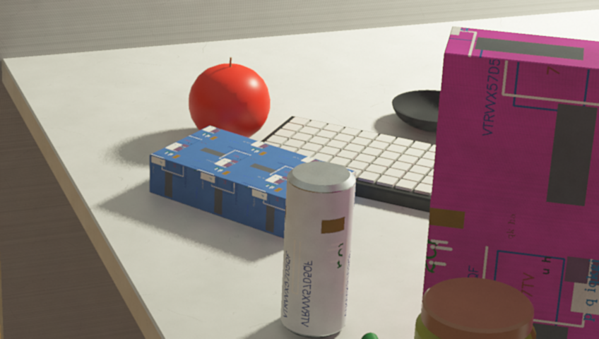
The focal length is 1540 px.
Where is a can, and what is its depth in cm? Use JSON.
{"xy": [317, 248], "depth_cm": 118.8}
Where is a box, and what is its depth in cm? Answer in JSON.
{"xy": [227, 177], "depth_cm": 140.4}
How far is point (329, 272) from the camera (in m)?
1.20
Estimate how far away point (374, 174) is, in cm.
148.0
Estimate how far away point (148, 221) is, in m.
1.40
